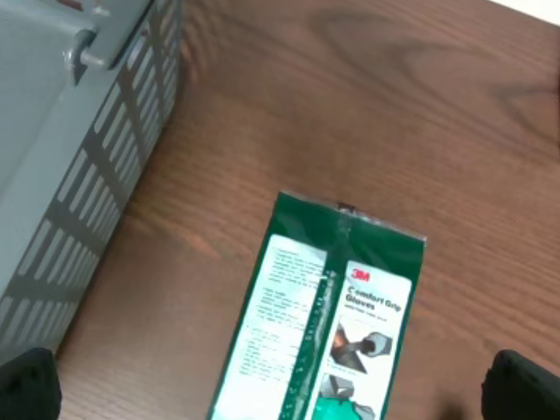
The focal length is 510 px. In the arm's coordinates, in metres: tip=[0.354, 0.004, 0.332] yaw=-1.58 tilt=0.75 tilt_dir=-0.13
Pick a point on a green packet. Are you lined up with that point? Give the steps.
Green packet: at (298, 411)
Spot straight below the gripper: (217, 352)
Offset right in the image: about 0.065 m
Offset up in the image: about -0.044 m
Image right, in the arm's axes = (cos(yaw), sin(yaw)) = (cos(-1.58), sin(-1.58)) = (-0.009, -1.000)
Image up, in the arm's axes = (-sin(yaw), cos(yaw)) = (1.000, -0.009)
Move = offset right * image right + offset up * image up = 0.065 * (-0.009, -1.000) + (-0.044) * (1.000, -0.009) = (-0.045, -0.065) m
Goal = tip + move = (0.354, 0.004) + (-0.045, -0.065) = (0.309, -0.061) m
Distance to move = sqrt((-0.045)^2 + (-0.065)^2) = 0.079 m
Lined up (within 0.02 m)? 0.079 >= 0.02, so no
